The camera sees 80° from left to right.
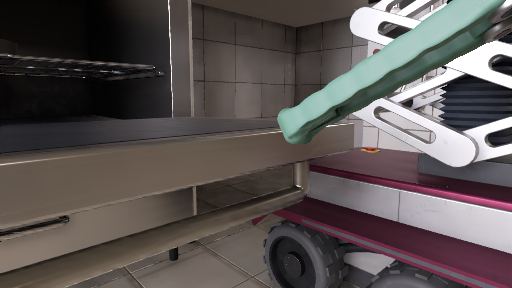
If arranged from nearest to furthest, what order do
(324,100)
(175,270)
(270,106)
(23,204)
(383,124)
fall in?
1. (23,204)
2. (324,100)
3. (383,124)
4. (175,270)
5. (270,106)

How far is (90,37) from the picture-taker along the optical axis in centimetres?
104.6

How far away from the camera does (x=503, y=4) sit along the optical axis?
148 millimetres

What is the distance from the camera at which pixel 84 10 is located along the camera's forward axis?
1.058 metres

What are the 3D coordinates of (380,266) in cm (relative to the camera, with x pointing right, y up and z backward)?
(21.9, -21.5, -53.8)

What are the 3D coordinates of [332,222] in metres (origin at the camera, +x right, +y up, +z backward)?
(0.127, -0.130, -0.506)

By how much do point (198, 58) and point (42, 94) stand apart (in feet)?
2.285

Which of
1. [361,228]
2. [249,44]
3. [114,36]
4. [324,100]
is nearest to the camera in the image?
[324,100]

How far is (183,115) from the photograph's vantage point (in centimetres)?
69.5

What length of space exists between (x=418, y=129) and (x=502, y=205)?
2.732 feet

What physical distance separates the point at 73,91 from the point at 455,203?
3.756ft

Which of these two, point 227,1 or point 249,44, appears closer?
point 227,1

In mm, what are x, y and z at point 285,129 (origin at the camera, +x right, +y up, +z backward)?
(21, 10, -220)

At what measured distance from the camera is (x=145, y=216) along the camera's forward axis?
24.98 inches

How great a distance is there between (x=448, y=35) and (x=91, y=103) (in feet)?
3.867

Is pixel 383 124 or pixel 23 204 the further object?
pixel 383 124

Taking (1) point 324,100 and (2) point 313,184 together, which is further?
(2) point 313,184

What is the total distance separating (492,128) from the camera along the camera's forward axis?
1.477 ft

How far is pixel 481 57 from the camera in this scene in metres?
0.430

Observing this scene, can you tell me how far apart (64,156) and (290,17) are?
1717 millimetres

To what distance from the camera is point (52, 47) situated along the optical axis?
1.008 m

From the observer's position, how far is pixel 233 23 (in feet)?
5.303
